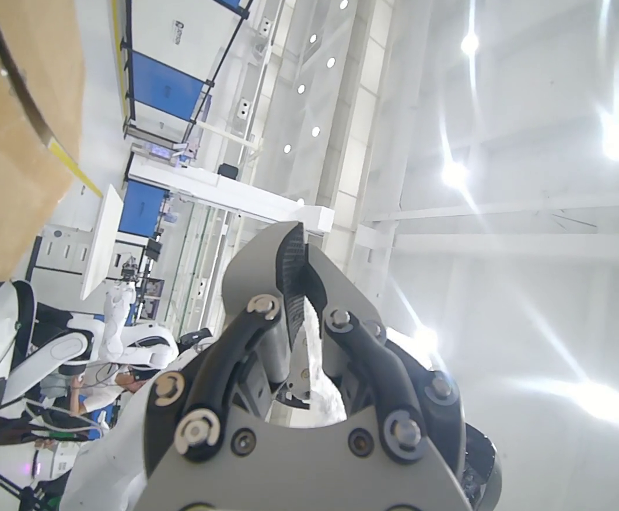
**Distance of the point at x=418, y=141 from the lens?**
around 560 centimeters

**Need depth of the point at x=436, y=2 from the camera.**
around 536 centimeters

**Work out how far the point at x=527, y=309 is from the camera's viewpoint.**
around 395 centimeters

**I want to know how far the point at x=446, y=184 is from the camera.**
around 503 centimeters

**what is distance of the point at x=594, y=82 to the camera**
around 333 centimeters

**Say whether the point at x=188, y=114 is located less than 320 centimeters from the camera that shot this.**
no

**How much distance separates the camera from the point at x=588, y=323?**
around 338 centimeters

